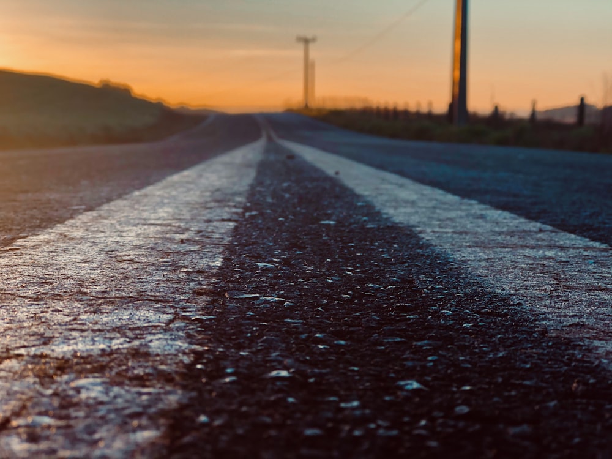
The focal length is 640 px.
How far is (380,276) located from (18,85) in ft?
230

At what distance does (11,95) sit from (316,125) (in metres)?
31.6

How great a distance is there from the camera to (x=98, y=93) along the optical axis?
70125mm

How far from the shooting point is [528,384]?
1.27m

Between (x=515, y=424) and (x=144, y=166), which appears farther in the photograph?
(x=144, y=166)

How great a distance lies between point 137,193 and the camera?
4.94m

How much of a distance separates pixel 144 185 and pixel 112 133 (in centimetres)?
2175

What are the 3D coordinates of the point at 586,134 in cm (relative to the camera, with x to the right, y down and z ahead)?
(751, -255, 1702)

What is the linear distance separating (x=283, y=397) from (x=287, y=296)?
783 mm

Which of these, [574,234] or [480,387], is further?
[574,234]

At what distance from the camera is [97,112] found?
53.5 m

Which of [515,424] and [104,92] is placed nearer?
[515,424]

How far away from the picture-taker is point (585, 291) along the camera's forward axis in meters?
2.03

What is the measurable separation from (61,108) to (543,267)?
5605cm

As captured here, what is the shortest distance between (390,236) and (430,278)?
917 mm

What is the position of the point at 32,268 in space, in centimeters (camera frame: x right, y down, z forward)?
(-96, 14, 224)

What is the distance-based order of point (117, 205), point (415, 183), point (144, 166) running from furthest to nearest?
point (144, 166) > point (415, 183) > point (117, 205)

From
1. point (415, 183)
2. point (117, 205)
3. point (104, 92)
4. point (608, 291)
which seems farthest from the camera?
point (104, 92)

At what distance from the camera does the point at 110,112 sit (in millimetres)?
53688

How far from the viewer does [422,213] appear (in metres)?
4.01

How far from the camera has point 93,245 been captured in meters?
2.75

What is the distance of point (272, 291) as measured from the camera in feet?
6.61

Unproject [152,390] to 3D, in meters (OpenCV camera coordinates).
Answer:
(-0.29, 0.30, 1.18)
